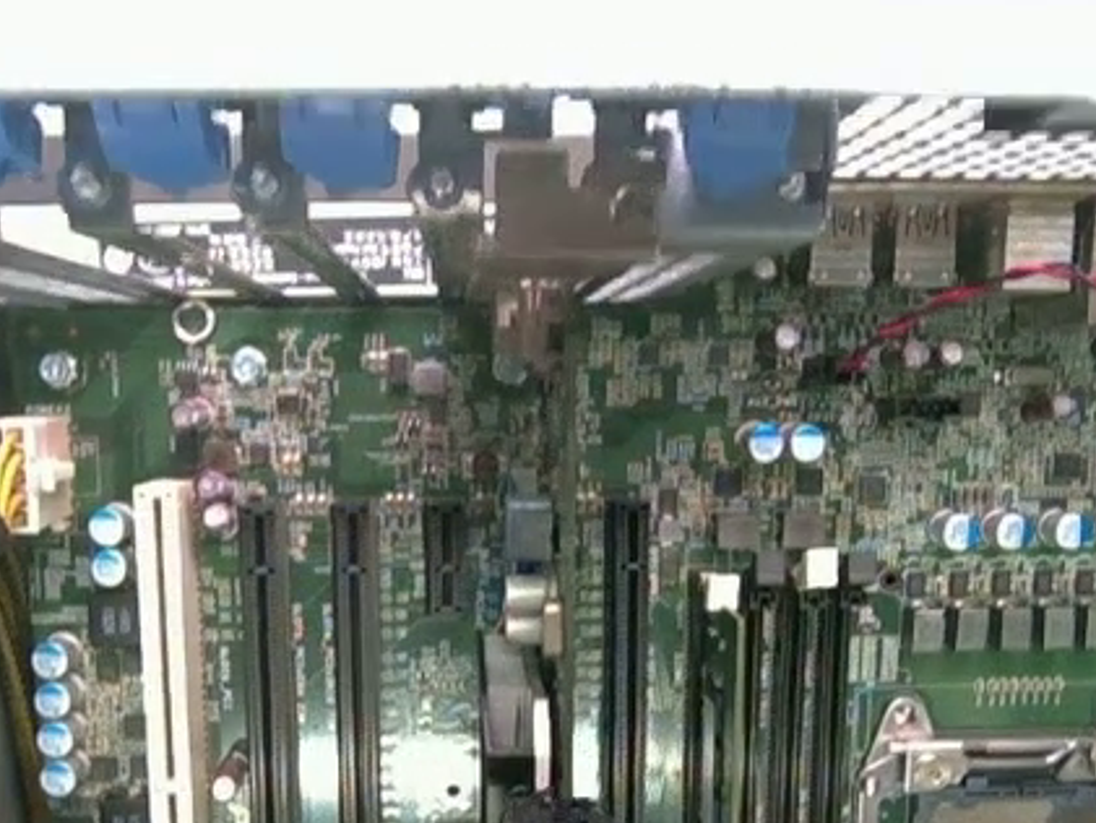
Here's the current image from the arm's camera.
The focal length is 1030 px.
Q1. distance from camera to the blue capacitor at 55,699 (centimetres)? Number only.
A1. 22.7

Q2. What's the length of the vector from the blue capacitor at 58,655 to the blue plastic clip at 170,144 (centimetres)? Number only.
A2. 15.3

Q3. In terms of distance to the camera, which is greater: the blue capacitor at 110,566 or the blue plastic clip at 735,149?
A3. blue capacitor

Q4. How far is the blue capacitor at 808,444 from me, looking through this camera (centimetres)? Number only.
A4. 22.4

